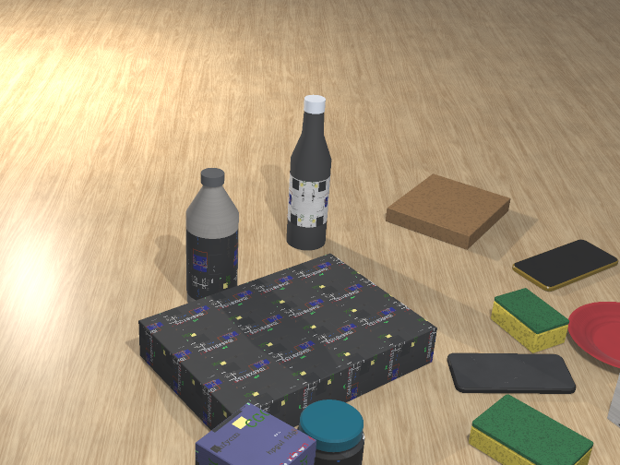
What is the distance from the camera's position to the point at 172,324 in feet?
3.611

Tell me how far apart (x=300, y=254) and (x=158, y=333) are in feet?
1.113

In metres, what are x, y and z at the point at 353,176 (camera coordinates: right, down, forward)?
(0.077, -0.098, 1.607)

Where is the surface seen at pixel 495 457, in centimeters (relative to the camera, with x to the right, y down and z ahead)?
(20.3, 24.6, 100.2)

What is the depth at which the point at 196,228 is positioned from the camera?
1164mm

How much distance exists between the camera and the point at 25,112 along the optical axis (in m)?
1.773

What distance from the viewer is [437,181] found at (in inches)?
61.13

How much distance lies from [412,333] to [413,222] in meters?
0.358

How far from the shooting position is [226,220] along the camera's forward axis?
116.3 centimetres

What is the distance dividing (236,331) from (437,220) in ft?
1.513

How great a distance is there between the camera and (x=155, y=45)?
2162 mm

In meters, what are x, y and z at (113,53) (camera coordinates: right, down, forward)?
(-0.451, -0.408, 2.094)

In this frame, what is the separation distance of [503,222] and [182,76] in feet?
2.769

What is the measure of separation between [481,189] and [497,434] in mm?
618

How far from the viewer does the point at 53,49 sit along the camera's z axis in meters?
2.098

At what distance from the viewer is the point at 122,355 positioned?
112.9 cm

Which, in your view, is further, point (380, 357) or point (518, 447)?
point (380, 357)

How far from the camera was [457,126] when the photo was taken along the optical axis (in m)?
1.833

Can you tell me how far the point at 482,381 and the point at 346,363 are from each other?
0.181 m
